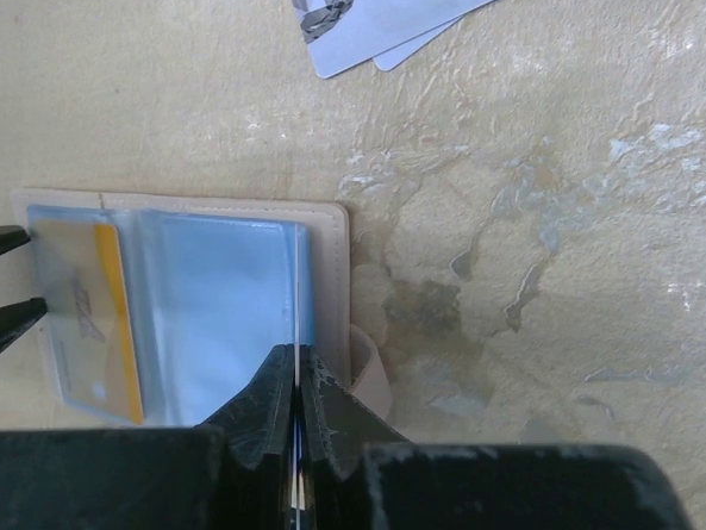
Prompt: What distance is the point at (480, 36) from the camera at?
Options: 14.2 cm | 10.1 cm
Response: 14.2 cm

Prompt: Tell me how far into the scene the holder at (207, 299) sits, measured from the camera.
Options: 33.9 cm | 19.4 cm | 11.1 cm
Response: 19.4 cm

Prompt: What is the distance between the camera and the point at (138, 216)?
Options: 114.6 cm | 35.1 cm | 19.4 cm | 63.4 cm
Response: 19.4 cm

Prompt: 10 cm: is the point at (478, 438) farther than that from the camera?
Options: No | Yes
Response: Yes

Prompt: What's the camera's distance to the point at (337, 391)?
Options: 4.9 cm | 10.3 cm
Response: 10.3 cm

Prompt: 10 cm: is the point at (682, 419) farther than that from the camera?
Options: Yes | No
Response: Yes

Prompt: Okay, how far behind the point at (343, 104) does the point at (275, 311) sit?
Options: 6.8 cm | 4.2 cm | 2.6 cm
Response: 2.6 cm

